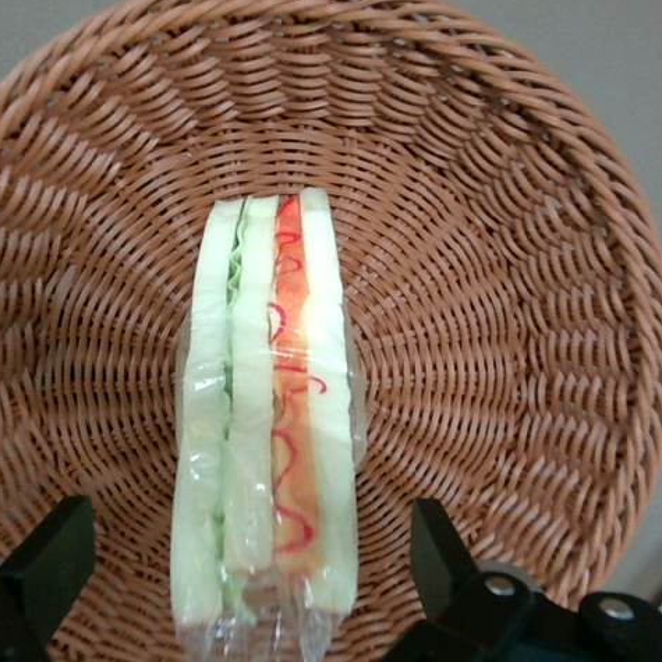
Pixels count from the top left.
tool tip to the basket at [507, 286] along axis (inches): 3.5
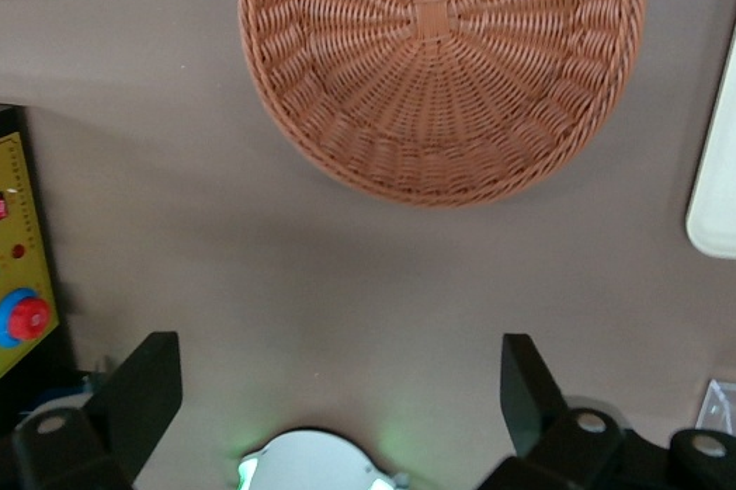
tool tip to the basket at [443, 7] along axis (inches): 11.6
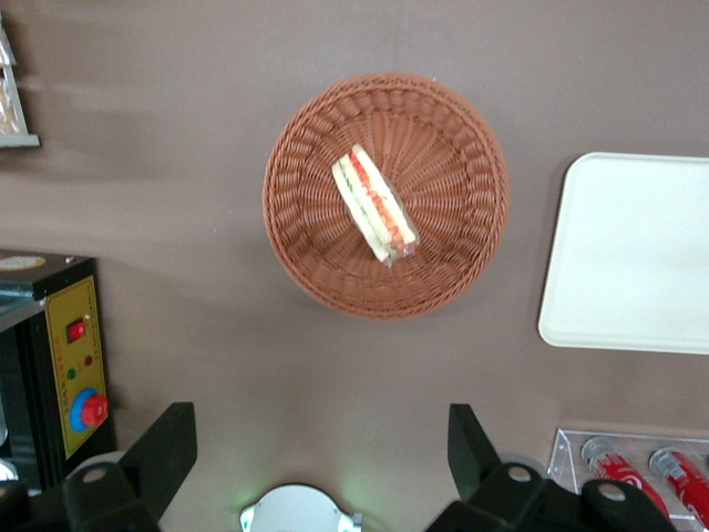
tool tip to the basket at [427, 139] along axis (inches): 15.6
